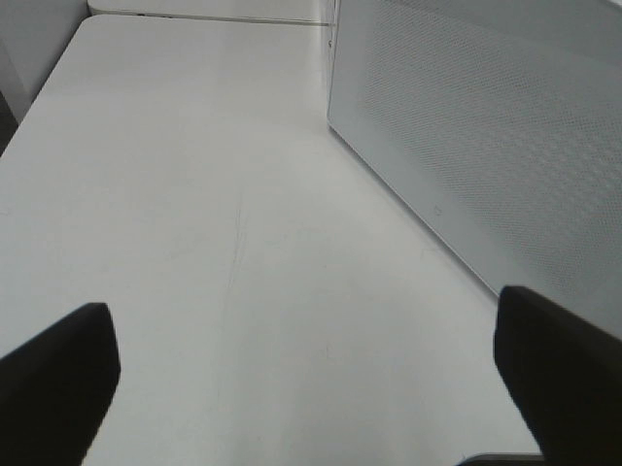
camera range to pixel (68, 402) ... 99 mm
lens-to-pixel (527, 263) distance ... 363 mm
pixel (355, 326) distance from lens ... 388 mm
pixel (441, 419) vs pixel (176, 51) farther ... Pixel (176, 51)
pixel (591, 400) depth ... 86 mm
